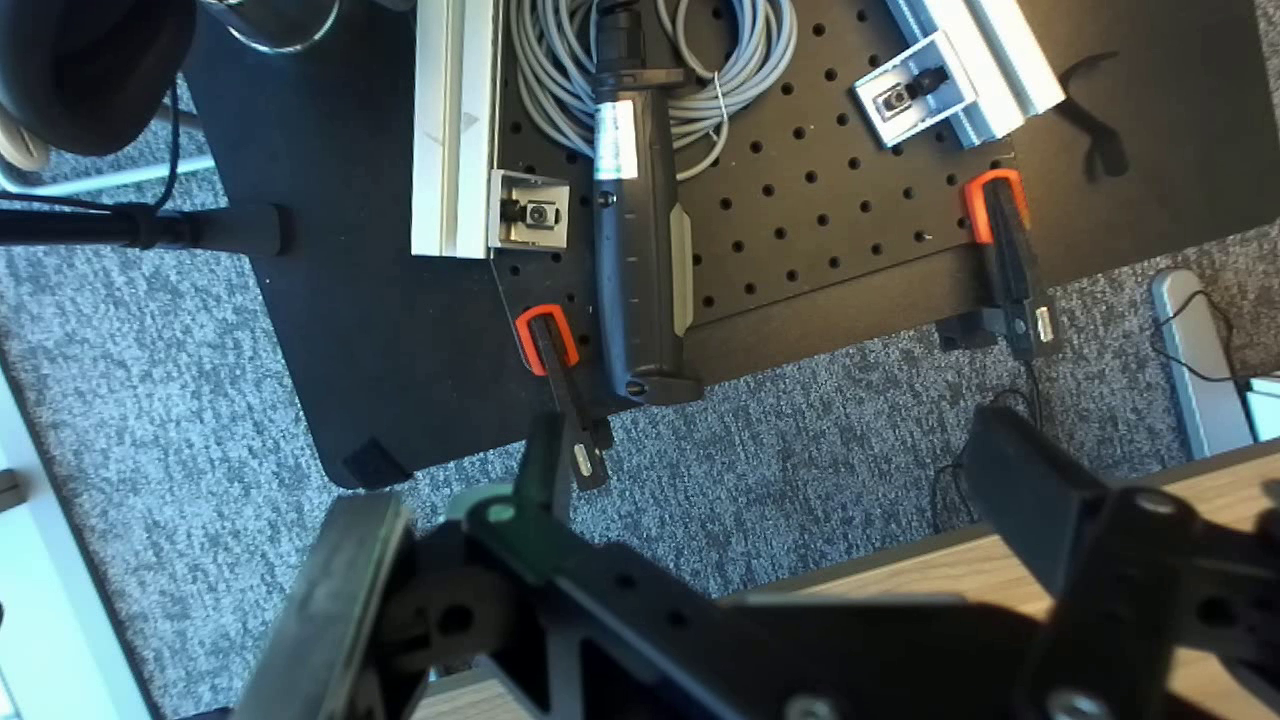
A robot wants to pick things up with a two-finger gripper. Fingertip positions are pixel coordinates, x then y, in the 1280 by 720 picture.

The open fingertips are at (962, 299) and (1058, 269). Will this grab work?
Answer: Yes

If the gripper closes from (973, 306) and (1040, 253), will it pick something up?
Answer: Yes

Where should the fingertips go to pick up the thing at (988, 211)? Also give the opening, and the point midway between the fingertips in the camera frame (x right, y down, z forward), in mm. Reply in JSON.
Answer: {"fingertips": [[966, 272], [1041, 256]], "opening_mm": 44, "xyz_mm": [215, -56, 432]}

